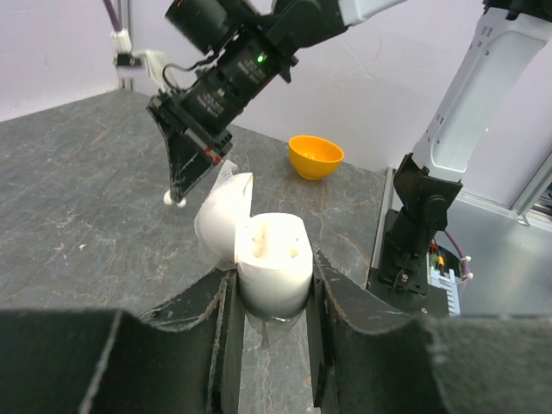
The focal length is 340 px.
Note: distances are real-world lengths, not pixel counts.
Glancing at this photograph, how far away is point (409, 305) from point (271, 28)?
0.37m

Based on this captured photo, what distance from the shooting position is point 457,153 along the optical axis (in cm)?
42.2

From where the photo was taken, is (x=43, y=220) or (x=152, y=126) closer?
(x=43, y=220)

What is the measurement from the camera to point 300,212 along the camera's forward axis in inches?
22.69

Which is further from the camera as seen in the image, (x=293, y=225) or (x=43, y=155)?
(x=43, y=155)

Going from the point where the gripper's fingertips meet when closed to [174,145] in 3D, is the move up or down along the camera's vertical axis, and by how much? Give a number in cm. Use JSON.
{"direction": "up", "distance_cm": 9.2}

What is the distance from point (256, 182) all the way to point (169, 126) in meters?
0.27

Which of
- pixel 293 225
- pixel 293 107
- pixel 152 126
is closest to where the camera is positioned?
pixel 293 225

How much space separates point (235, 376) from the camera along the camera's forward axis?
3.79 inches

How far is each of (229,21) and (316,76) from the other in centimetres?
45.8

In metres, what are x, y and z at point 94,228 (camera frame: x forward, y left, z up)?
(0.447, 0.248, -0.026)

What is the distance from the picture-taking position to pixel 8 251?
38.9 centimetres

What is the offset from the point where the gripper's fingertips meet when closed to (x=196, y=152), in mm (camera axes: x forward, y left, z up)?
(244, 97, 84)

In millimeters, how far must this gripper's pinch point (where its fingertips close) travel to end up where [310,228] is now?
399

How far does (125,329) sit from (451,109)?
0.45 m

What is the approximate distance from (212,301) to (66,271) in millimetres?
378

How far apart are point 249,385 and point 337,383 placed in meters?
0.29

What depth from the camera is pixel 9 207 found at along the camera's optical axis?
17.54 inches

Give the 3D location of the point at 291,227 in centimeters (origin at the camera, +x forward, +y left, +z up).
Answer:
(11.7, -0.4, -0.6)

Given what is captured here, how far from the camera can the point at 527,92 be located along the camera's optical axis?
2.112ft

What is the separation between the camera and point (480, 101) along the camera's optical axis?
0.39m

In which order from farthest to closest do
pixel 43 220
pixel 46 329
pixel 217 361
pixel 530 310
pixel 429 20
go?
pixel 429 20
pixel 530 310
pixel 43 220
pixel 217 361
pixel 46 329

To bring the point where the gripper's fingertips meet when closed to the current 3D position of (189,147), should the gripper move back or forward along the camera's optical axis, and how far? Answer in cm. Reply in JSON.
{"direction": "forward", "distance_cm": 24.1}

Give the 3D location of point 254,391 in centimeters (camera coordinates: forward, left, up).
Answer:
(31.9, 2.5, -17.3)

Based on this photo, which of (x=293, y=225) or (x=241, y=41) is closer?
(x=293, y=225)

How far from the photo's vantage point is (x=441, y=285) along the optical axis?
1.624ft

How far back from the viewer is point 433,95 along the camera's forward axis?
0.70 meters
